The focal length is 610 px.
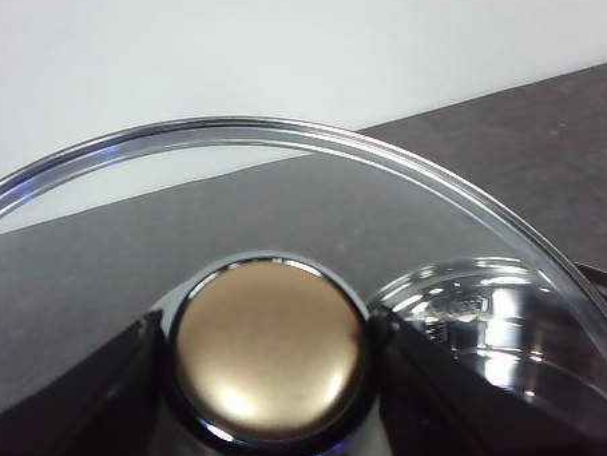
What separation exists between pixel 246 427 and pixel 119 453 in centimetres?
2.1

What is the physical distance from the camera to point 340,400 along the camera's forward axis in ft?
0.355

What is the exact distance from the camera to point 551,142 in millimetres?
814

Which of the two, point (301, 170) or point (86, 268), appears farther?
point (301, 170)

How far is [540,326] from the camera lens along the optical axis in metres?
0.421

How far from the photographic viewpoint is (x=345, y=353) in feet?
0.367

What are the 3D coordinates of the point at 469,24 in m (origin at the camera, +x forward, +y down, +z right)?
(0.802, -0.266, 0.217)

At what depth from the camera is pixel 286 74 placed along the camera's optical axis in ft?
2.557

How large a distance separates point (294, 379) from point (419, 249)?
0.597 metres

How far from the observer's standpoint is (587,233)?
672 millimetres

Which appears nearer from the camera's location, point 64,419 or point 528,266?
point 64,419

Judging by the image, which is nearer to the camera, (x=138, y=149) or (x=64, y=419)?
(x=64, y=419)

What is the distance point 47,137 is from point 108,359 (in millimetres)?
721

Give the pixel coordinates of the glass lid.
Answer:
[98, 218]

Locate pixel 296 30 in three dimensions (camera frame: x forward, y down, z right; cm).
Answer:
(74.8, -24.6, -0.9)

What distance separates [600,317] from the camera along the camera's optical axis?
169 mm

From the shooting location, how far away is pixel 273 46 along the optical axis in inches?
29.63

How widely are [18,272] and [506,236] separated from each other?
73.2cm
